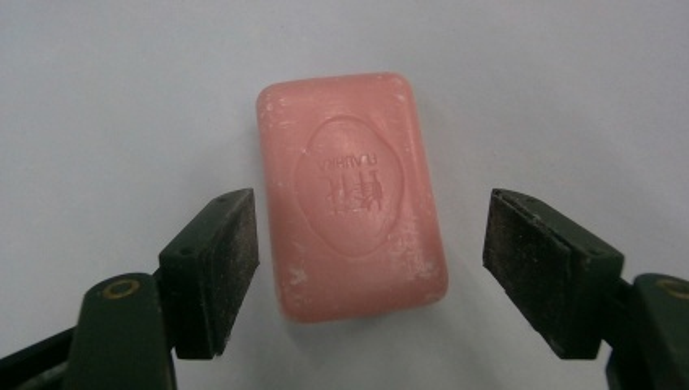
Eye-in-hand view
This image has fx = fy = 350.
Which object has the greater depth, pixel (319, 121) or pixel (559, 164)? Use a full sentence.
Between pixel (319, 121) and pixel (559, 164), the greater distance from the camera belongs to pixel (559, 164).
quick check: pixel (624, 86) or pixel (420, 208) closer to cam? Use a full sentence.
For pixel (624, 86) versus pixel (420, 208), closer to the camera is pixel (420, 208).
Which one is less deep in the scene, the soap bar seen at (350, 195) or pixel (158, 160)? Use a full sentence.
Checking the soap bar seen at (350, 195) against pixel (158, 160), the one with less depth is the soap bar seen at (350, 195).
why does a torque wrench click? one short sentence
It clicks to tell you the set torque has been reached.
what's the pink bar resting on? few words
a plain pale grey or white surface
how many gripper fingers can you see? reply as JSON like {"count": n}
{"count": 2}
From this vantage point, how far off is pixel (342, 166)? Use a full sentence.
The scene depth at pixel (342, 166) is 0.105 m.
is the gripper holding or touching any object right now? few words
nothing, jaws are open
